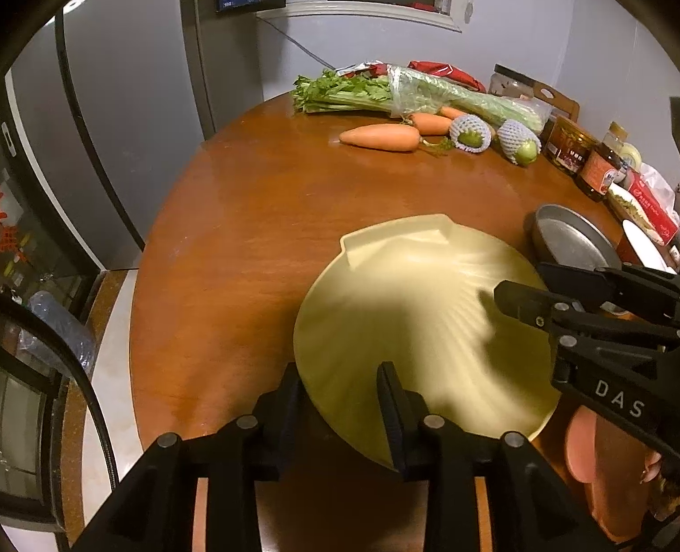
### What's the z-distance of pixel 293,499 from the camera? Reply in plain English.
Pixel 293,499 sits about 9.3 centimetres away.

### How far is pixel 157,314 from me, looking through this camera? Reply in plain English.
It's roughly 15.2 centimetres from the lens.

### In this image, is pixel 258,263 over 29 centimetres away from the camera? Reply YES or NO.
NO

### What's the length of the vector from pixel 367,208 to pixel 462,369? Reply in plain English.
Straight line: 14.6 centimetres.

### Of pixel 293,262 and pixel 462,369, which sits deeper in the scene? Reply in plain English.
I'd go with pixel 293,262.

